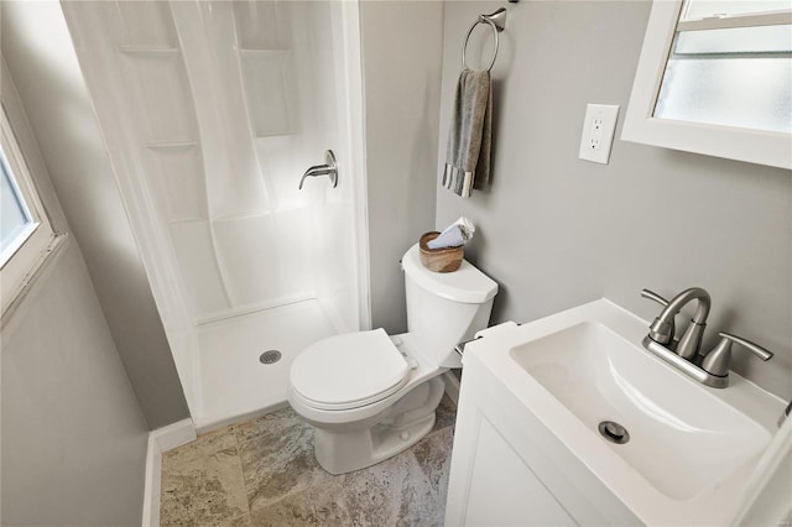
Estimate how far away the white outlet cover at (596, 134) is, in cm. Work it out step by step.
Opposite edges: (603, 104), (592, 162)
True size ~ 14.3 cm
Size in the image = sqrt((603 - 592)**2 + (162 - 104)**2) = 59 px
Focal length ~ 400 px
Distance = focal length * true size / size in the image = 400 * 14.3 / 59 = 96.9 cm
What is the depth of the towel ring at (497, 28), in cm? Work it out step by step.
Opposite edges: (504, 7), (486, 70)
True size ~ 18.8 cm
Size in the image = sqrt((504 - 486)**2 + (70 - 7)**2) = 66 px
Distance = focal length * true size / size in the image = 400 * 18.8 / 66 = 113.9 cm
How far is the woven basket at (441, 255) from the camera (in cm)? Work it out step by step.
Opposite edges: (419, 251), (464, 251)
True size ~ 15.8 cm
Size in the image = 464 - 419 = 45 px
Distance = focal length * true size / size in the image = 400 * 15.8 / 45 = 140.4 cm
